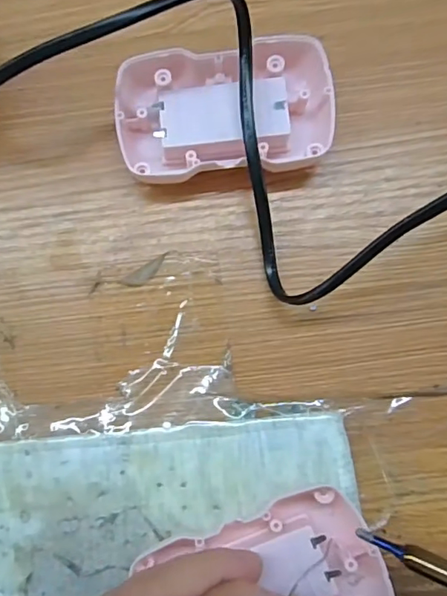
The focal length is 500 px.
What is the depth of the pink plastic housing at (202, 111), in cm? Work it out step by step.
Edges: (114, 123), (336, 101)
True size ≈ 9.5 cm
Size in the image = sqrt((336 - 114)^2 + (123 - 101)^2) = 223 px
Distance from the camera = focal length * true size / size in the image = 500 * 9.5 / 223 = 21.3 cm
